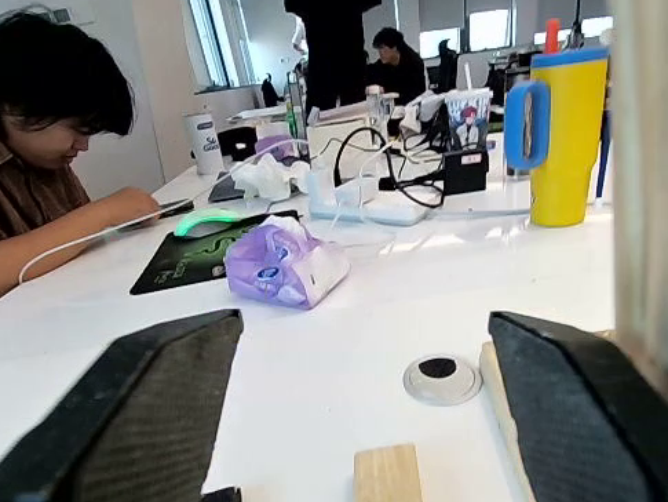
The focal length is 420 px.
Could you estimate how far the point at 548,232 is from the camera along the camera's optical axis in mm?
533

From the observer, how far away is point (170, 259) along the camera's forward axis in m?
0.647

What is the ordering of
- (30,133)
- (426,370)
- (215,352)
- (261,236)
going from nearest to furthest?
(215,352)
(426,370)
(261,236)
(30,133)

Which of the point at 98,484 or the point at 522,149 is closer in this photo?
the point at 98,484

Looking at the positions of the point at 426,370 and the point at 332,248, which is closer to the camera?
the point at 426,370

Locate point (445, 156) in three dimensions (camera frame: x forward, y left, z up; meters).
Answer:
(0.724, -0.193, 0.161)

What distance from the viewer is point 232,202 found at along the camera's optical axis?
918 mm

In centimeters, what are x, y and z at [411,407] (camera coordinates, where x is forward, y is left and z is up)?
(28.2, -5.5, -11.1)

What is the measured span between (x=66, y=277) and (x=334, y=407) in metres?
0.533

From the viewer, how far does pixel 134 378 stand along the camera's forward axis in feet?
0.205

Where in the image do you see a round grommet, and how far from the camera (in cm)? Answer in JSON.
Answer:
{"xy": [442, 375], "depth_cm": 30.5}

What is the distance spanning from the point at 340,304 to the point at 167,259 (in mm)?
336

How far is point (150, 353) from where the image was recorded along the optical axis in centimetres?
6.8

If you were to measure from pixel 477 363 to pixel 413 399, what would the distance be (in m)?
0.064

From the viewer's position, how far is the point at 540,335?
0.234 feet

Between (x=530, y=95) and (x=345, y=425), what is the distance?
16.71 inches

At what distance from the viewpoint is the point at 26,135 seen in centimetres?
80.7

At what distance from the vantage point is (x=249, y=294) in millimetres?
473
